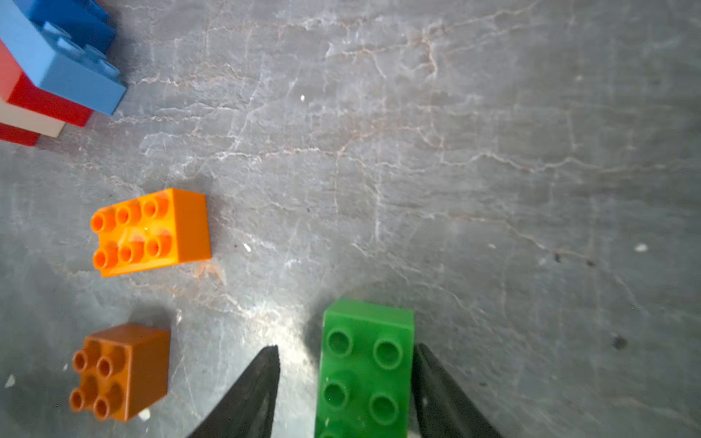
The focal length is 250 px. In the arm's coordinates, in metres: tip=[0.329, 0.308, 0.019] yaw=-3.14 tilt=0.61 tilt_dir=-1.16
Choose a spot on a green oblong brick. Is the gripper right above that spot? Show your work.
Green oblong brick: pixel (366, 363)
Where the gripper would land: (345, 358)
Error right in the image ≈ 0.010 m
Error up in the image ≈ 0.005 m (measured parallel to the ground, though from here the point appears below the landing spot)
Image right, in the arm's axes = (cos(yaw), sin(yaw)) = (cos(-3.14), sin(-3.14)) = (-1.000, -0.002)
Image up, in the arm's axes = (-sin(yaw), cos(yaw)) = (0.002, -1.000)
Move = error right × image right + error up × image up = 0.010 × (-1.000, -0.002) + 0.005 × (0.002, -1.000) = (-0.010, -0.005) m
Target = tip + move = (0.329, 0.308) + (-0.010, -0.005) = (0.319, 0.303) m
Distance to move = √((-0.010)² + (-0.005)²) = 0.011 m
Lined up (within 0.02 m)? 0.011 < 0.02, so yes
